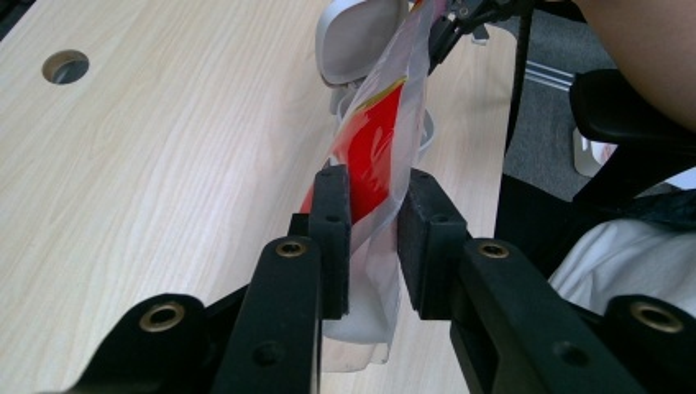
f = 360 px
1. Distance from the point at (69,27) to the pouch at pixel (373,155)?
They're about 505 mm apart.
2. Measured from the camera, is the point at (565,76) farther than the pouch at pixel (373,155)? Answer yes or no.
Yes
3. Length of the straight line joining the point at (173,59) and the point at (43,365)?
I'd say 333 mm.
